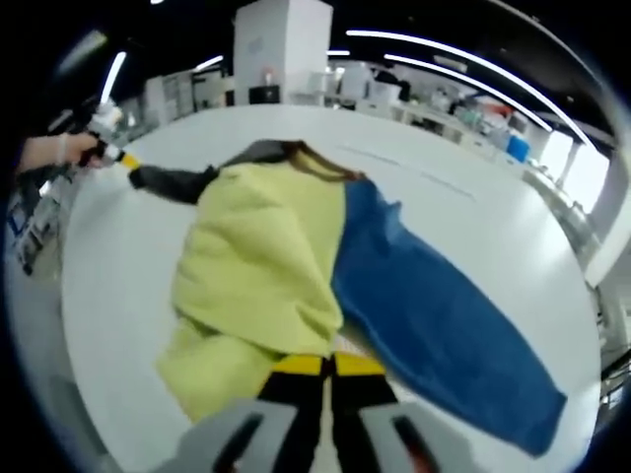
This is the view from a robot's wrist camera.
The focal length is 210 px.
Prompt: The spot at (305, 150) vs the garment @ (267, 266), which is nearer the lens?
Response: The garment @ (267, 266) is closer.

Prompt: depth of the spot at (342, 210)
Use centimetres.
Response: 22.4 cm, roughly.

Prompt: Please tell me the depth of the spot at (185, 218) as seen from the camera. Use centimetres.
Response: Close to 21.6 cm.

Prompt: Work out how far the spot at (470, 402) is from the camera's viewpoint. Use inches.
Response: I'd say 3.7 in.

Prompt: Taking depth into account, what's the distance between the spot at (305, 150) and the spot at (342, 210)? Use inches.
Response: Roughly 6.3 in in a straight line.

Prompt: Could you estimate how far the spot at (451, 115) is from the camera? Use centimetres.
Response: That's 376.9 cm.

